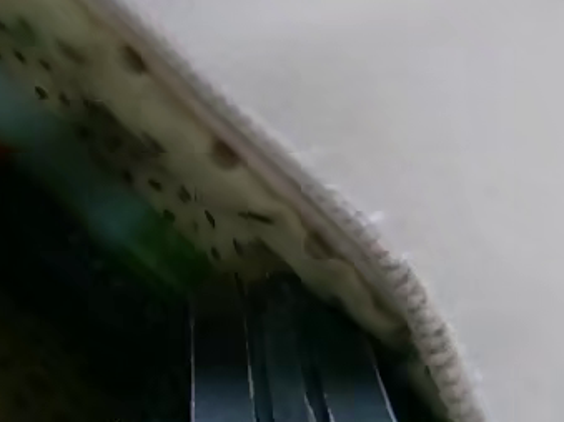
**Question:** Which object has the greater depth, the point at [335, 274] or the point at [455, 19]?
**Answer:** The point at [455, 19].

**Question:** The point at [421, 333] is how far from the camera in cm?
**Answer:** 6.8 cm.

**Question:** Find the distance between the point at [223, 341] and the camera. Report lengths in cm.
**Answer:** 6.9 cm.

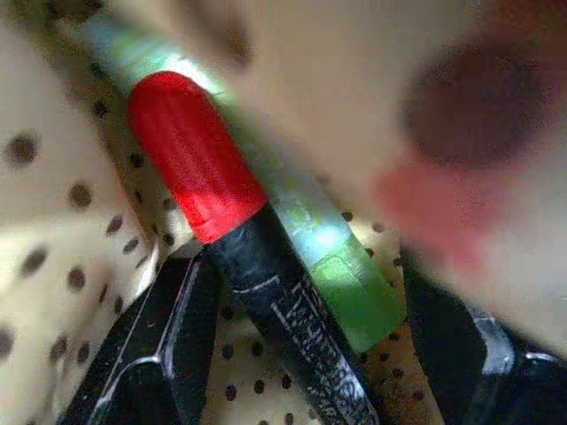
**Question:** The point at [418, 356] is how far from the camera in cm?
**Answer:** 8.6 cm.

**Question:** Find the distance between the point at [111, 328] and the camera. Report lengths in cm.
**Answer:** 6.9 cm.

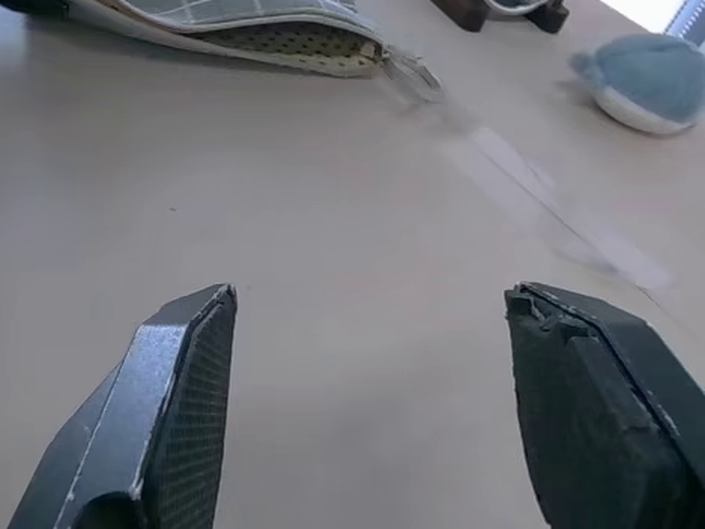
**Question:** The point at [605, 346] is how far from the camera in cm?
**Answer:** 7.4 cm.

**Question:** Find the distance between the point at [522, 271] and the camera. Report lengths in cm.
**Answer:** 29.4 cm.

